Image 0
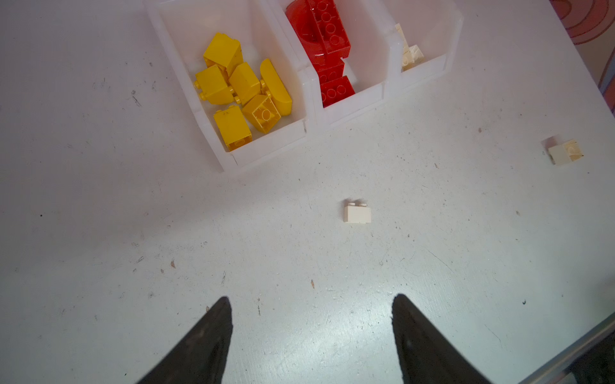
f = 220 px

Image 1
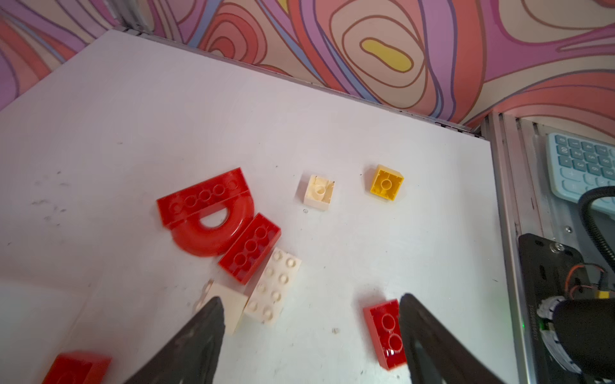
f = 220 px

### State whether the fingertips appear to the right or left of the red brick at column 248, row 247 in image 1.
Right

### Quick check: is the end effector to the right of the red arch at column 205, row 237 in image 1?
Yep

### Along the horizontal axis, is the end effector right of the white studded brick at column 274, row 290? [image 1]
Yep

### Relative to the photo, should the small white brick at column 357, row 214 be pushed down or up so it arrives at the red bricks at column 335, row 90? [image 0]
Up

